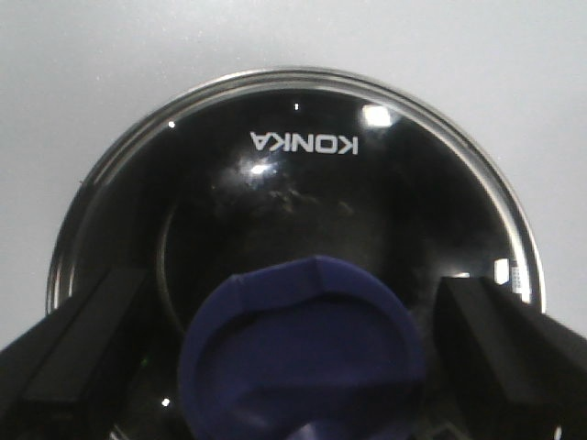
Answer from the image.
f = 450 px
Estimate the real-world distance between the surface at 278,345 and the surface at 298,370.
roughly 0.8 centimetres

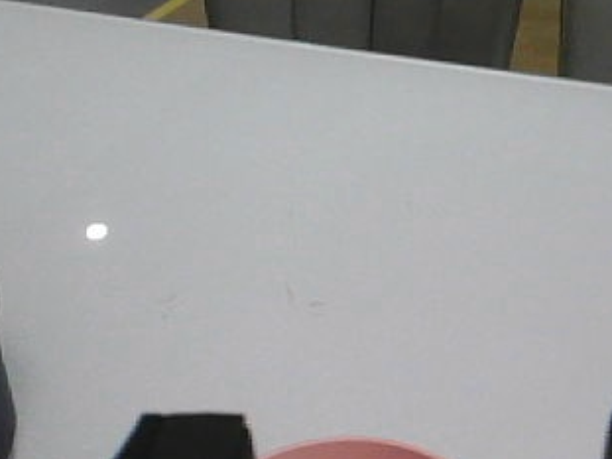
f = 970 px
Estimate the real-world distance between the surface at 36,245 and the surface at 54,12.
roughly 44.7 centimetres

